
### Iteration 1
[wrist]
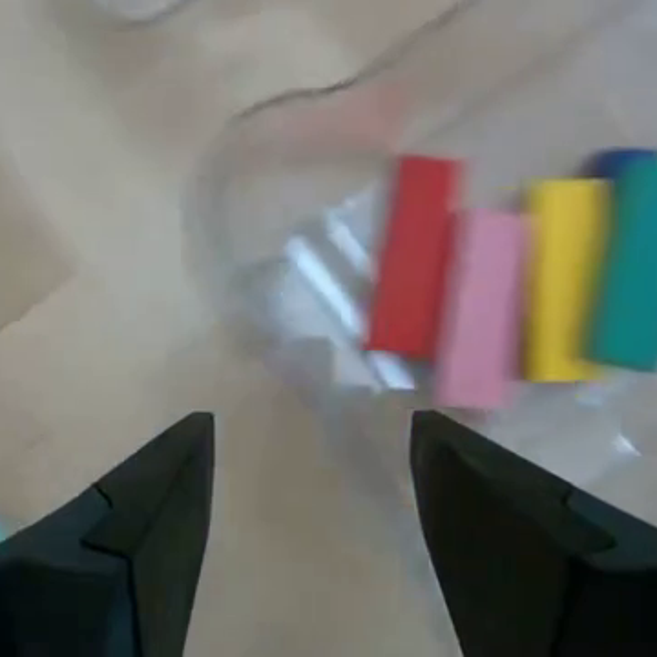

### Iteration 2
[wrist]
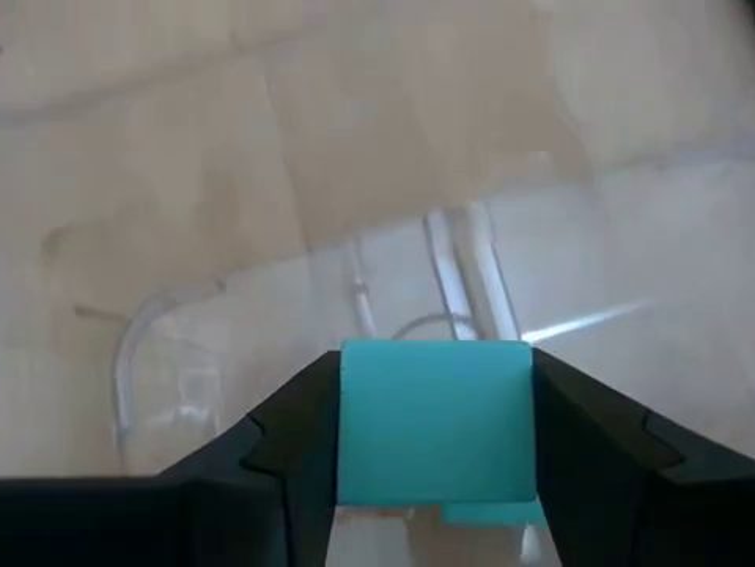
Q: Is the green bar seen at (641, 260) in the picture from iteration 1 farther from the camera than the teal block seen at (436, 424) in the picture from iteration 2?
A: yep
